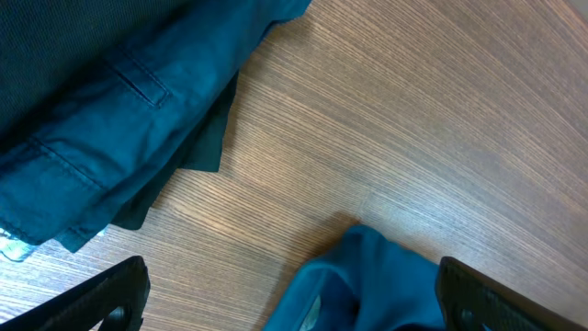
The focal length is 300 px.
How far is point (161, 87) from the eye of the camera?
6.76 inches

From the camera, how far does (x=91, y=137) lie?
0.161m

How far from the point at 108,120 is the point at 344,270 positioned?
0.715ft

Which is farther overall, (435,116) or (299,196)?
(435,116)

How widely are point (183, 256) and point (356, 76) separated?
224mm

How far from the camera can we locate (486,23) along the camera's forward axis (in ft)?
0.984

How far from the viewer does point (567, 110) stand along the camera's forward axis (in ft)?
1.142

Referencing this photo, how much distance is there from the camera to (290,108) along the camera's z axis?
0.265 metres

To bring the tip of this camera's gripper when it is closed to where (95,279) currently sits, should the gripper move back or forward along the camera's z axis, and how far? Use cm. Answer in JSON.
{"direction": "back", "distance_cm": 2.0}

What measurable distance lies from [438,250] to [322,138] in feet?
0.630

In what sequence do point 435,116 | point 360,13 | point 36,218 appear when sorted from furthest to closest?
point 435,116 > point 360,13 > point 36,218

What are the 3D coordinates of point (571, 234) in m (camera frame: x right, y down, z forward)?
(0.364, 0.090, 0.387)

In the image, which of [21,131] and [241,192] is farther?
[241,192]

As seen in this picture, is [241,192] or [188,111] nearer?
[188,111]

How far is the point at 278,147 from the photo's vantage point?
0.879 feet

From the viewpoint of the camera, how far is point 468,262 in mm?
349

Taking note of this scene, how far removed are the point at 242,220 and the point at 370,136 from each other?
0.145 meters

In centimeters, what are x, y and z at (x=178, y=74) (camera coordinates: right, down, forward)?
(-6.7, -5.3, 17.3)

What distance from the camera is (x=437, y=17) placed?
0.935 feet

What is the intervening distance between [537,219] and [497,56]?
209 millimetres

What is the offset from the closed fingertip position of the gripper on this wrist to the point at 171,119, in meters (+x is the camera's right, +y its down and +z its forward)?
(-0.072, -0.061, 0.081)

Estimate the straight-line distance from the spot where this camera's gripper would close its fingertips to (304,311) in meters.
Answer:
0.214

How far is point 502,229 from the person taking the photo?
35.4 centimetres

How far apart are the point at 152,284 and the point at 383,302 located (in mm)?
213

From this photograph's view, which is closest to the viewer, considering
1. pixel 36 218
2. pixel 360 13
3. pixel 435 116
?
pixel 36 218

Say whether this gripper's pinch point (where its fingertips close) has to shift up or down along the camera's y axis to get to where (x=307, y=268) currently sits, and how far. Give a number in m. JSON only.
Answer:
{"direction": "down", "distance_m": 0.062}

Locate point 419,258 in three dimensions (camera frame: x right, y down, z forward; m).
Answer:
(0.132, 0.098, 0.315)
